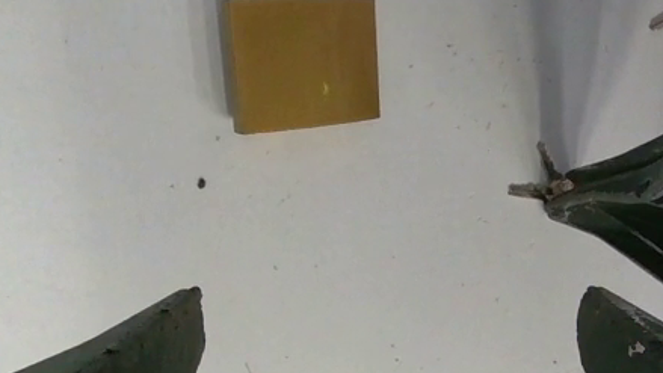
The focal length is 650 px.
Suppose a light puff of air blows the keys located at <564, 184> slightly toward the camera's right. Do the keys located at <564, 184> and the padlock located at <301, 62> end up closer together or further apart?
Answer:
further apart
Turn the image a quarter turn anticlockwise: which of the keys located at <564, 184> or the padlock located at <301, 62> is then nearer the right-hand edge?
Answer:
the keys
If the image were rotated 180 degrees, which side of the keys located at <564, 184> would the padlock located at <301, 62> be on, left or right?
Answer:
right
